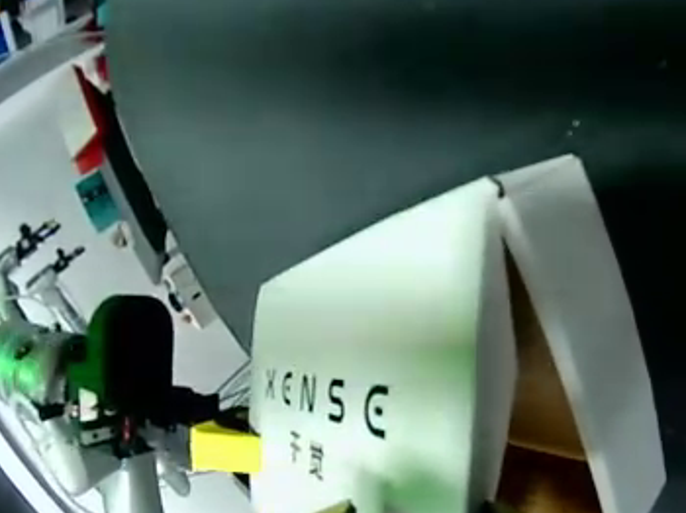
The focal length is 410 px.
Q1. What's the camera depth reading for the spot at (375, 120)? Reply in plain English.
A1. The z-distance from the camera to the spot at (375, 120) is 16.8 cm.

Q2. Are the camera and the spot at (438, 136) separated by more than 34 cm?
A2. No

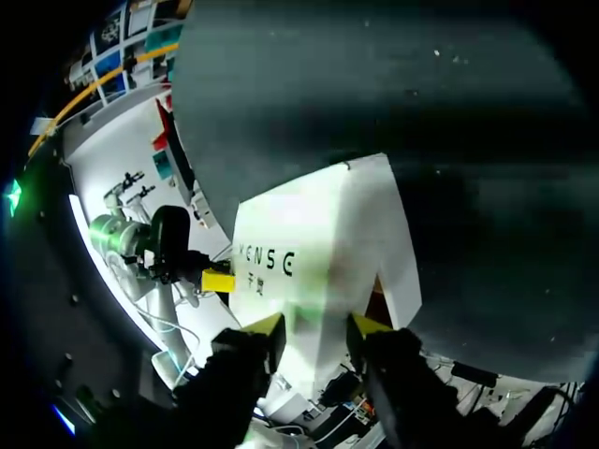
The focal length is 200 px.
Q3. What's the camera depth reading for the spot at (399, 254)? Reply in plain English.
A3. The z-distance from the camera to the spot at (399, 254) is 12.7 cm.

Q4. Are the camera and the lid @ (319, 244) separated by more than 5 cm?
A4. Yes

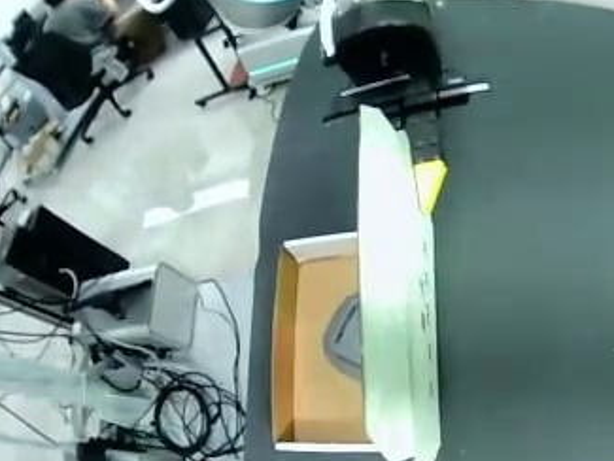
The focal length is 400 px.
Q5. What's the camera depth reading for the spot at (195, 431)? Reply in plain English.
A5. The z-distance from the camera to the spot at (195, 431) is 107.2 cm.

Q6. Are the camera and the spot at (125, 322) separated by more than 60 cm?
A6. Yes

